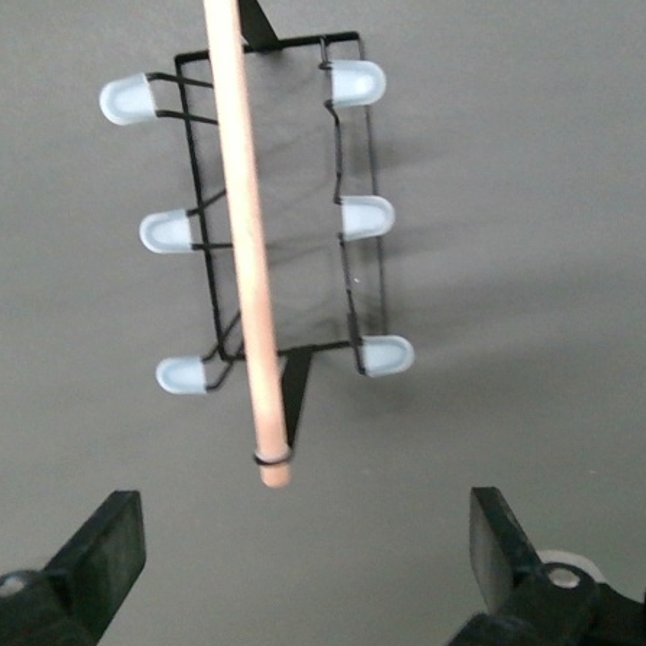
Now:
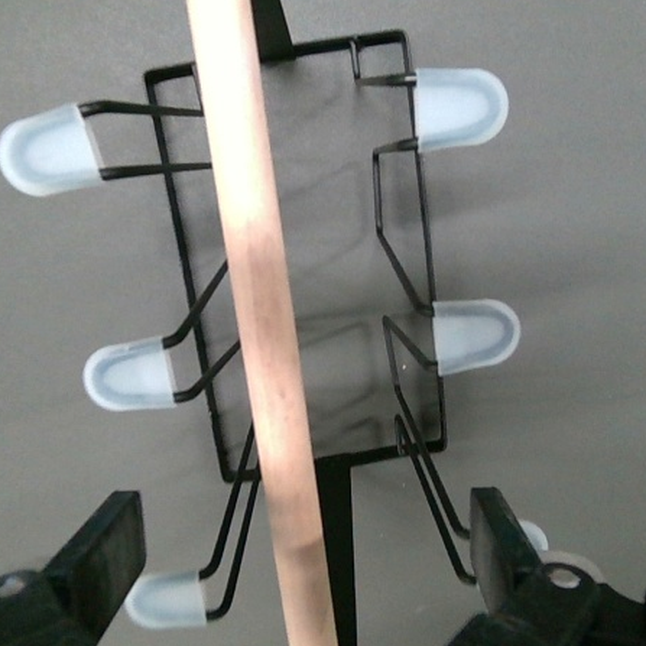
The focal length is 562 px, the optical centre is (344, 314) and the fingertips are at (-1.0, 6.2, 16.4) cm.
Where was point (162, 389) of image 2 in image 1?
[184, 241]
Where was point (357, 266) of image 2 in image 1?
[323, 202]
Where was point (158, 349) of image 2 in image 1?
[183, 216]
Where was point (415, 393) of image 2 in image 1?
[363, 301]
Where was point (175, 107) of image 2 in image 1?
[195, 79]
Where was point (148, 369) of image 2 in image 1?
[176, 227]
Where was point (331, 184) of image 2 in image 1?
[306, 141]
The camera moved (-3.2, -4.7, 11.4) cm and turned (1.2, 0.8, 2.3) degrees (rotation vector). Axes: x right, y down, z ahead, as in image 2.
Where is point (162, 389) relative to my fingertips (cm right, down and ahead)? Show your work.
Same point in image 1: (184, 241)
Lens distortion: small
Corrected for the turn = (184, 241) rotated by (-1.2, -0.8, -2.3) degrees = (173, 259)
Disparity in y = 259 - 389 = -130 px
Pixels from centre = 259 - 314 = -55 px
Depth = (focal length · move down - pixels from centre · move ahead) / disparity = (562 · (-4.7) - (-55) · 11.4) / (-130) = (-2641.4 - (-627)) / (-130) = -2014.4 / (-130) = 15.5 cm
Right of the camera = (x - centre x) · depth / focal length = (162 - 344) · 15.5 / 562 = -5.0 cm
Down from the camera = (y - centre y) · depth / focal length = (389 - 314) · 15.5 / 562 = 2.1 cm
Offset = (right, down, depth) - fingertips = (-5.0, 2.1, 15.5) - (-1.0, 6.2, 16.4) = (-4.0, -4.1, -0.9) cm
Would closing now pinch that exact spot? no
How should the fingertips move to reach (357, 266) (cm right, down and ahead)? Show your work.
Same point in image 1: (323, 202)
Lens distortion: small
Corrected for the turn = (323, 202) rotated by (-1.2, -0.8, -2.3) degrees = (311, 215)
Disparity in y = 215 - 266 = -51 px
Pixels from centre = 215 - 314 = -99 px
Depth = (focal length · move down - pixels from centre · move ahead) / disparity = (562 · (-4.7) - (-99) · 11.4) / (-51) = (-2641.4 - (-1128.6)) / (-51) = -1512.8 / (-51) = 29.7 cm
Right of the camera = (x - centre x) · depth / focal length = (357 - 344) · 29.7 / 562 = 0.7 cm
Down from the camera = (y - centre y) · depth / focal length = (266 - 314) · 29.7 / 562 = -2.5 cm
Offset = (right, down, depth) - fingertips = (0.7, -2.5, 29.7) - (-1.0, 6.2, 16.4) = (1.7, -8.7, 13.3) cm
Would closing now pinch that exact spot? no
